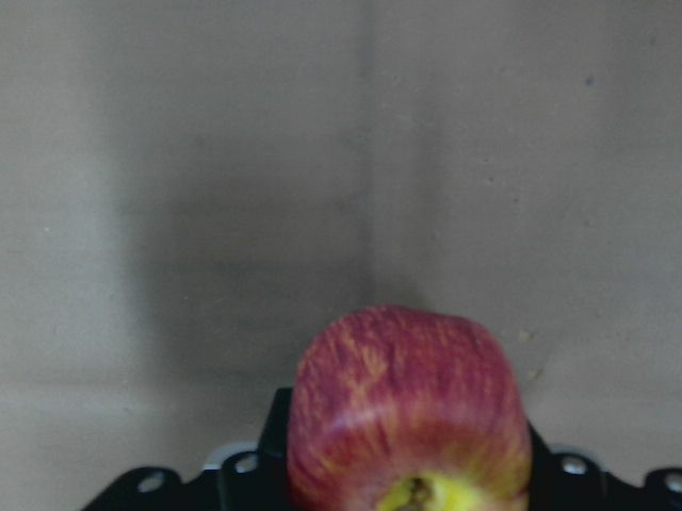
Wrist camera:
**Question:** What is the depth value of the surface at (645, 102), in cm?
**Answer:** ~13 centimetres.

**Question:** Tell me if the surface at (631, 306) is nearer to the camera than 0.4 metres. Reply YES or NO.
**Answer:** YES.

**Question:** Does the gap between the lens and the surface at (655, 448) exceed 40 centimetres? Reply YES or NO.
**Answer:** NO.

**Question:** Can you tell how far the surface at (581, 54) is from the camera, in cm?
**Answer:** ~13 centimetres.

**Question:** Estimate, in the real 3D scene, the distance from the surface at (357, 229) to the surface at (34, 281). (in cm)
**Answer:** ~11 centimetres.

